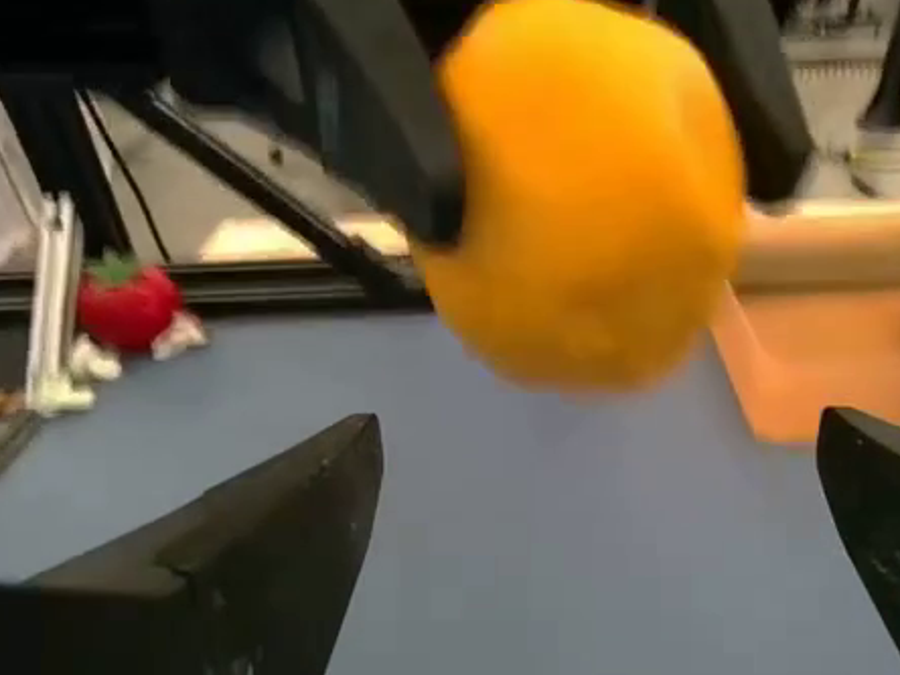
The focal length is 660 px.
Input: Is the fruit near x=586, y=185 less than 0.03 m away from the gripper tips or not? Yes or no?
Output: No
